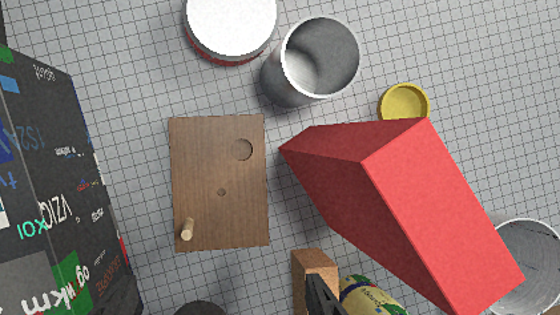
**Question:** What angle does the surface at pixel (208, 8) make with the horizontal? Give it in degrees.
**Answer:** around 0 deg

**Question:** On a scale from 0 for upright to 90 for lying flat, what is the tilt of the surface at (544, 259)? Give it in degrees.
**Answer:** around 4 deg

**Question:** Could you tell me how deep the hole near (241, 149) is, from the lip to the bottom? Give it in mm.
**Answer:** around 11mm

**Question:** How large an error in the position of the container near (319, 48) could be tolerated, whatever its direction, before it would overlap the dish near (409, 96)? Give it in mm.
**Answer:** around 62mm

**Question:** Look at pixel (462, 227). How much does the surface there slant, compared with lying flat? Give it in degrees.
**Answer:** around 0 deg

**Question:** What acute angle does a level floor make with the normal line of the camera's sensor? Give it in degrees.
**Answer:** around 78 deg

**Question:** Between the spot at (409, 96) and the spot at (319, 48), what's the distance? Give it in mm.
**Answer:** around 115mm

